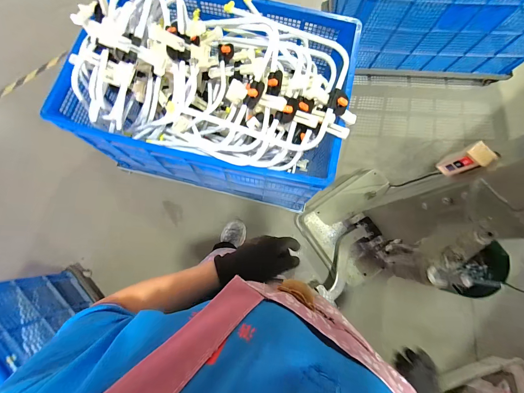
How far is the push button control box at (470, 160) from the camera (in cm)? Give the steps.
Edges: (440, 173), (491, 149)
True size ≈ 14.0 cm
Size in the image = √((491 − 440)² + (173 − 149)²) = 56 px
Focal length ≈ 250 px
Depth = focal length × true size / size in the image = 250 × 14.0 / 56 = 62.5 cm
